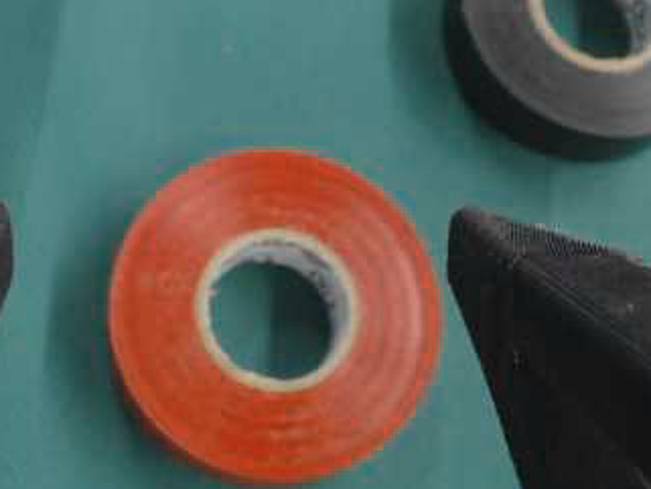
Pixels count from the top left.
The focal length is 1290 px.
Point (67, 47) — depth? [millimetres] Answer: About 307 millimetres.
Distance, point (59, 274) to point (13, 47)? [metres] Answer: About 0.058 metres.
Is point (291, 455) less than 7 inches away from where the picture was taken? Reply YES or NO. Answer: NO.
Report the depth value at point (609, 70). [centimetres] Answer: About 31.7 centimetres.
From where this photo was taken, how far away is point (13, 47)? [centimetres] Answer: About 30.4 centimetres.
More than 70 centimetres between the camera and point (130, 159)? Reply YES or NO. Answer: NO.
